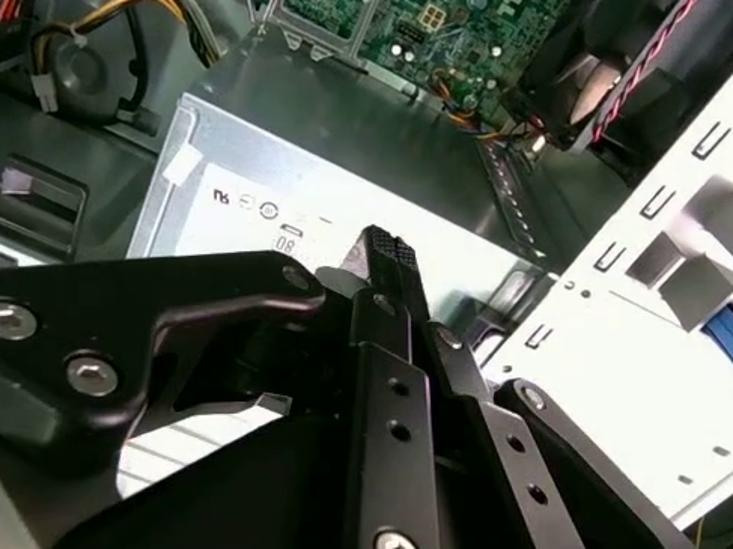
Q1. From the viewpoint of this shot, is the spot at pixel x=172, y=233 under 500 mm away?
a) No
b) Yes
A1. b

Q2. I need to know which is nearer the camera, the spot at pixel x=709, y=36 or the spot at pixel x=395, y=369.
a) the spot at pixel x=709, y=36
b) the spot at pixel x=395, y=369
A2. b

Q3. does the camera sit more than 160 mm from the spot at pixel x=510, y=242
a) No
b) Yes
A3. b

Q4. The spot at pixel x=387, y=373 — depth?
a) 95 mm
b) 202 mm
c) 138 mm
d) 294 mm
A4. a

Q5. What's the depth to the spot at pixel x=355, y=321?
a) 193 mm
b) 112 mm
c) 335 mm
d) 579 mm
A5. b

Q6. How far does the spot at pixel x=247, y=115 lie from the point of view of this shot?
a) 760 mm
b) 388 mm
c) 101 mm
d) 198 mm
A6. d

